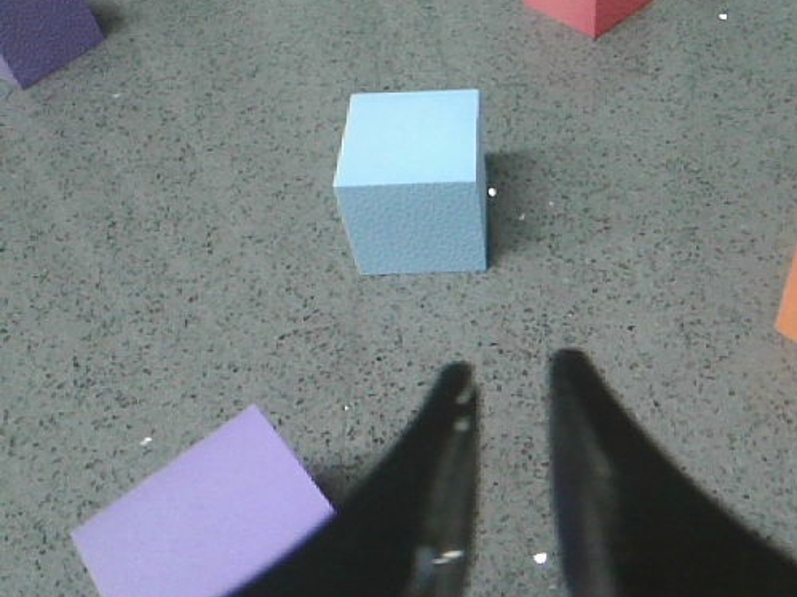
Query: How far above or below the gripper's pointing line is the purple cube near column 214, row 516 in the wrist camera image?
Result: 95 millimetres down in the tool frame.
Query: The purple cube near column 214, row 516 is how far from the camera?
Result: The camera is 230 millimetres from the purple cube near column 214, row 516.
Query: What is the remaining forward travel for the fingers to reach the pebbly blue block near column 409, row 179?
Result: Still 209 millimetres.
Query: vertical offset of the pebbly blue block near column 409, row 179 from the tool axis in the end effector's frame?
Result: The TCP, moving up or down in the end effector's frame to center on the pebbly blue block near column 409, row 179, needs to go 34 millimetres down.
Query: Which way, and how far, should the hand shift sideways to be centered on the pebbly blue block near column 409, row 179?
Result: Roughly 45 millimetres left.
